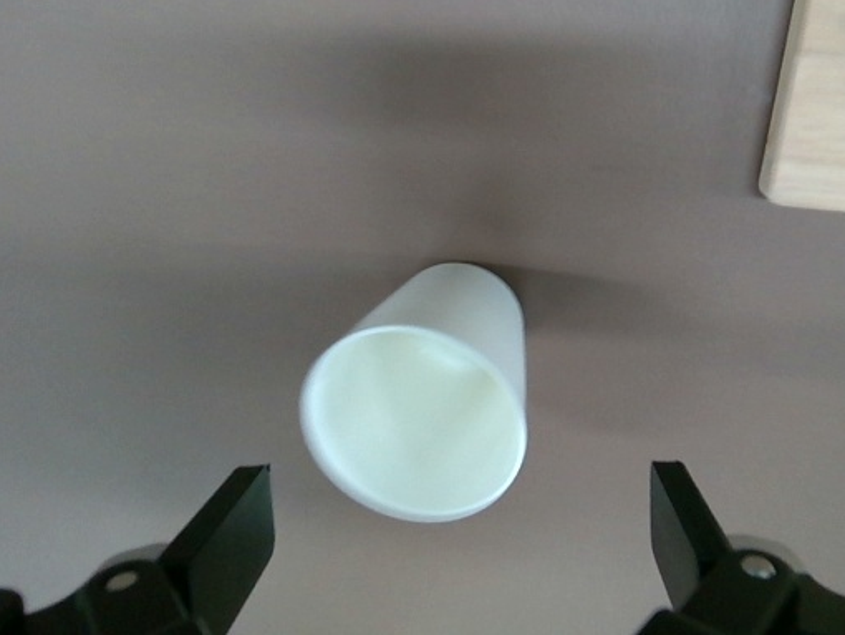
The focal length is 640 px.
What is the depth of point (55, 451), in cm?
34.6
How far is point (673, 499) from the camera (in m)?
0.13
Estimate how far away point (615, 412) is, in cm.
29.2
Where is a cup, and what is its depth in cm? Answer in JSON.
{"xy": [431, 460], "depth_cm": 23.2}
